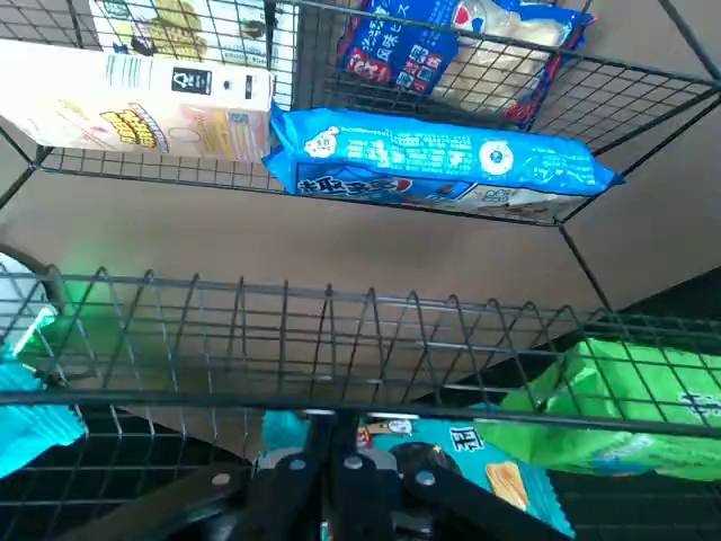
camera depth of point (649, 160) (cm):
51.5
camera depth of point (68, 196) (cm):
49.7
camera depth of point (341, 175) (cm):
27.6
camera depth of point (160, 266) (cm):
57.8
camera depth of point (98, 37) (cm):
37.4
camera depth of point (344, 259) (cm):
59.0
